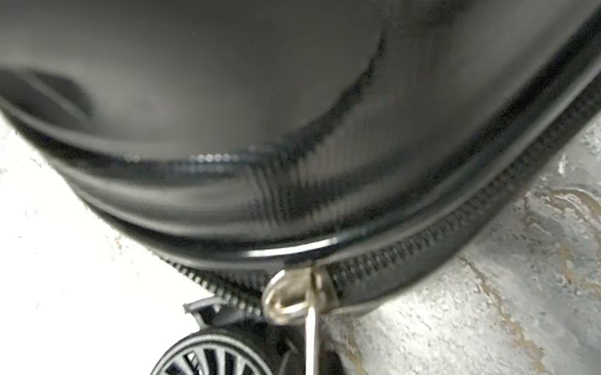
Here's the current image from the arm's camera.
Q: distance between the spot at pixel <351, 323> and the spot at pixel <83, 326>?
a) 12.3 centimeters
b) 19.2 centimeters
a
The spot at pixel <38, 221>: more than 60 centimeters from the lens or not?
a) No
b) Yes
a
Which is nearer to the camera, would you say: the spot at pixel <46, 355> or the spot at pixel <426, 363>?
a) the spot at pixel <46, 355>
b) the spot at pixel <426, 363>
b
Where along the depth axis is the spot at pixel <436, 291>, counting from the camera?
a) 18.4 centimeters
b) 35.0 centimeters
a
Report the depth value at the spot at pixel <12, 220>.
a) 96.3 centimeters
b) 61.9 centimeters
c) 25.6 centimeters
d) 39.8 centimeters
c
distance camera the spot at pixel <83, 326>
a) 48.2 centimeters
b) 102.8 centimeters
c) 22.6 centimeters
c
